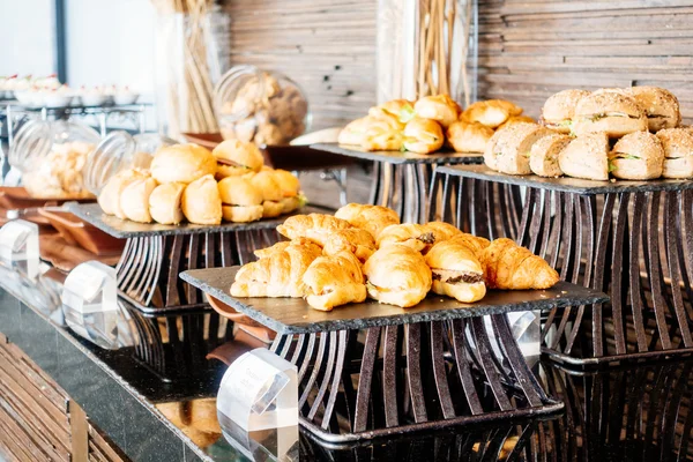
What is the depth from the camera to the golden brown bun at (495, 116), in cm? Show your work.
Edge pixels: (460, 118), (522, 109)
True size across the view ≈ 20.7 cm
Size in the image = √((522 − 460)² + (118 − 109)²) = 63 px
Focal length ≈ 1000 px
Depth = focal length × true size / size in the image = 1000 × 20.7 / 63 = 328.6 cm
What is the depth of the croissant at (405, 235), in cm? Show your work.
Edge pixels: (378, 234), (435, 240)
True size across the view ≈ 9.9 cm
Size in the image = √((435 − 378)² + (240 − 234)²) = 57 px
Depth = focal length × true size / size in the image = 1000 × 9.9 / 57 = 173.7 cm
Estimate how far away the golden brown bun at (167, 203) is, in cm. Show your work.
Edge pixels: (167, 182), (167, 224)
True size across the view ≈ 10.3 cm
Size in the image = 224 − 182 = 42 px
Depth = focal length × true size / size in the image = 1000 × 10.3 / 42 = 245.2 cm
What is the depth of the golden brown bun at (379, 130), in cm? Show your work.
Edge pixels: (361, 138), (402, 138)
True size across the view ≈ 13.6 cm
Size in the image = 402 − 361 = 41 px
Depth = focal length × true size / size in the image = 1000 × 13.6 / 41 = 331.7 cm
